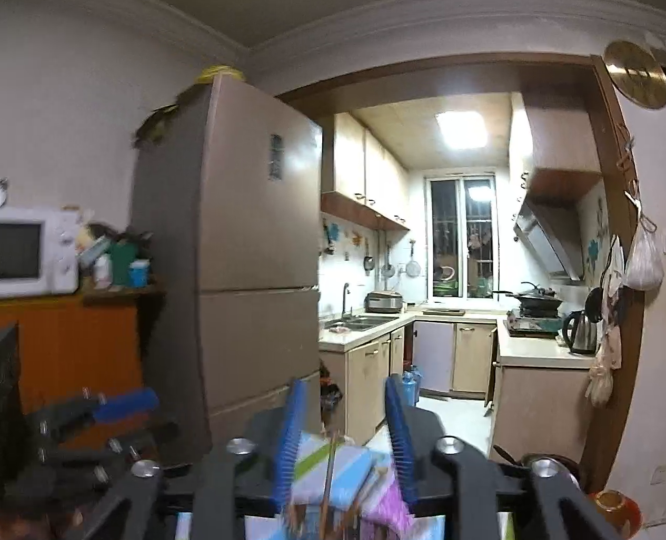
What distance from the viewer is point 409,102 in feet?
6.516

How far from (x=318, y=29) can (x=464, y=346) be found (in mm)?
2675

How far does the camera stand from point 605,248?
1.174 m

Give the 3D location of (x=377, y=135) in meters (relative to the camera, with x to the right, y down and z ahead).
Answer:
(0.359, -1.132, 2.536)

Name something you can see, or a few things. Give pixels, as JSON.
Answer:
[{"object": "white microwave", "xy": [13, 252]}]

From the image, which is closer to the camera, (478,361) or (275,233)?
(275,233)

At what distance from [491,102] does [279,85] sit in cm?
137.3

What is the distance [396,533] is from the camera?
26.3cm

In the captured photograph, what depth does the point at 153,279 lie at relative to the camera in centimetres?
93.1

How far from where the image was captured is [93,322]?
2.477 feet

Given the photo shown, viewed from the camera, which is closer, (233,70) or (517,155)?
(233,70)

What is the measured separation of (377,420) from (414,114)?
2222 mm

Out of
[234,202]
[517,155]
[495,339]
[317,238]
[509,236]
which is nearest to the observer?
[234,202]

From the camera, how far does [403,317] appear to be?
2.761 metres

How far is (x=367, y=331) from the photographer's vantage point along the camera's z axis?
203.5cm

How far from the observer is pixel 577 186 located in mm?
1348

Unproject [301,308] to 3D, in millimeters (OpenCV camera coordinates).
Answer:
(-116, 143, 1204)

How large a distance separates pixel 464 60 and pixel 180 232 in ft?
4.338
